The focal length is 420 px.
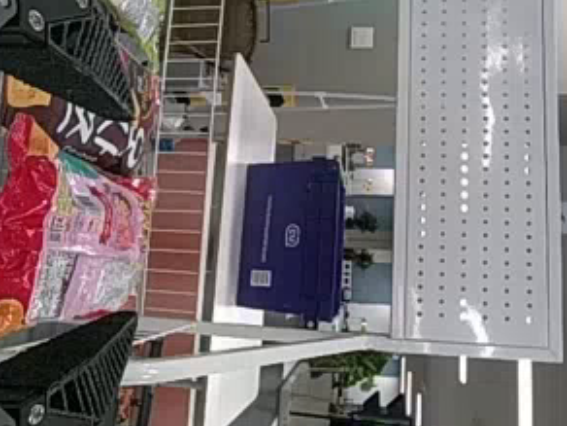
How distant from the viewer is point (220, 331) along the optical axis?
532 millimetres

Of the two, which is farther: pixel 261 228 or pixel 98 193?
pixel 261 228

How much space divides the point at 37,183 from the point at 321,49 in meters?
2.237

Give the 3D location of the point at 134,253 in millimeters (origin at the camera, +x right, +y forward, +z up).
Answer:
(-159, 458, -44)

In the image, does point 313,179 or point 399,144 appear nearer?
point 399,144

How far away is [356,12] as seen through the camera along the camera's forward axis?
232.7 centimetres

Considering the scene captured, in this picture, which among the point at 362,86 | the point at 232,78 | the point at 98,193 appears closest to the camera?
the point at 98,193

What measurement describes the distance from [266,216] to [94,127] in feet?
3.384

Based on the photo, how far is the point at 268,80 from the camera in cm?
241.8

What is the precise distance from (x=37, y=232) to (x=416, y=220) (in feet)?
1.292

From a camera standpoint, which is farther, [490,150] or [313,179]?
[313,179]

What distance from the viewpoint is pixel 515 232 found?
488 mm

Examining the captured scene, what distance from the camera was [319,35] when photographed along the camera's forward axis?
2.363 metres

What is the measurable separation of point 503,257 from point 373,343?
0.184 metres

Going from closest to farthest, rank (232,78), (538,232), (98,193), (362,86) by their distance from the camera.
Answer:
(98,193), (538,232), (232,78), (362,86)

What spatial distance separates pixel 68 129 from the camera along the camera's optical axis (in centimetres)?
38.8

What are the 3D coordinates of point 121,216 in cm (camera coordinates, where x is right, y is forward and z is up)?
(-16.3, 43.0, -0.4)

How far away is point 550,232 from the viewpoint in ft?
1.581

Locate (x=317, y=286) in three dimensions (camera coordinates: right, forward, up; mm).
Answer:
(109, 1344, -235)

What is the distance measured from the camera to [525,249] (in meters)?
0.484

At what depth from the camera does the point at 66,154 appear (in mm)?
403

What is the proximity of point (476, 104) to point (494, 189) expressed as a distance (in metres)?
0.110

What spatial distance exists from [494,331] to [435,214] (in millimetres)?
150
